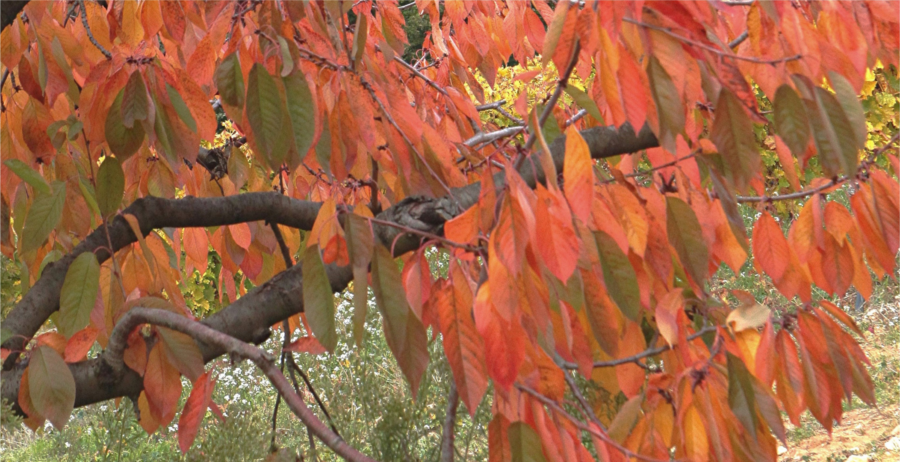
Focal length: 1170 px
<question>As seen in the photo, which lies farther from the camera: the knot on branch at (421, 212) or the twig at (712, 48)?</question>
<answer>The knot on branch.</answer>
